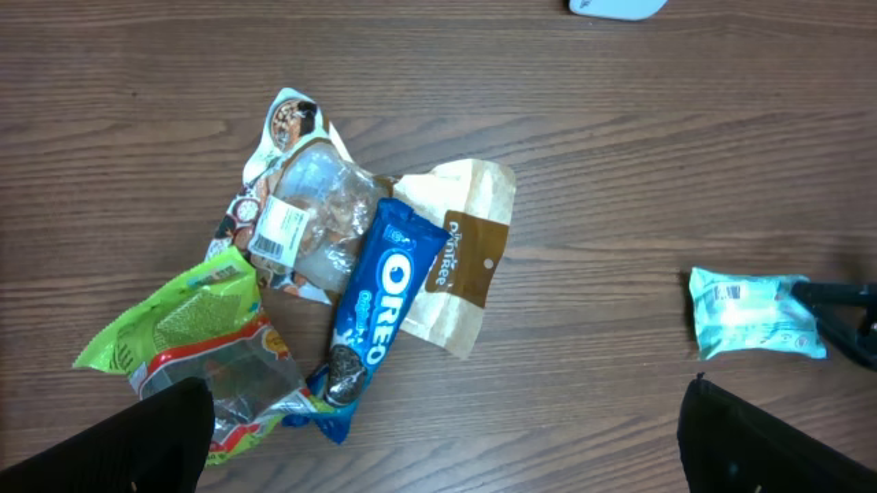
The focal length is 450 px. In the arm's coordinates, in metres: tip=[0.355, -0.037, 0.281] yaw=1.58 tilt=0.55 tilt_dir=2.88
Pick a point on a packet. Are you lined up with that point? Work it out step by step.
Packet: pixel (750, 315)
Where the gripper would land: (387, 316)
Gap right in the picture: about 0.327 m
Gap up in the picture: about -0.003 m
Picture right, in the arm's axes = (cos(yaw), sin(yaw)) = (cos(1.58), sin(1.58)) = (-0.009, 1.000)
Picture up, in the arm's axes = (-sin(yaw), cos(yaw)) = (-1.000, -0.009)
Move = gap right * picture right + gap up * picture up = 0.327 * (-0.009, 1.000) + (-0.003) * (-1.000, -0.009) = (0.000, 0.327) m
New position = tip + move = (0.355, -0.037) + (0.000, 0.327) = (0.355, 0.290) m
Length of the move = sqrt(0.000^2 + 0.327^2) = 0.327 m
Lined up (within 0.02 m)? 0.327 >= 0.02, so no
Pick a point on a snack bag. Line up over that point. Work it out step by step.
Snack bag: pixel (196, 333)
Where the gripper would land: (387, 316)
Gap right in the picture: about -0.132 m
Gap up in the picture: about -0.013 m
Picture right, in the arm's axes = (cos(yaw), sin(yaw)) = (cos(1.58), sin(1.58)) = (-0.009, 1.000)
Picture up, in the arm's axes = (-sin(yaw), cos(yaw)) = (-1.000, -0.009)
Move = gap right * picture right + gap up * picture up = -0.132 * (-0.009, 1.000) + (-0.013) * (-1.000, -0.009) = (0.014, -0.132) m
New position = tip + move = (0.355, -0.037) + (0.014, -0.132) = (0.369, -0.169) m
Length of the move = sqrt(0.014^2 + (-0.132)^2) = 0.133 m
Already lined up (within 0.02 m)? 0.133 >= 0.02, so no
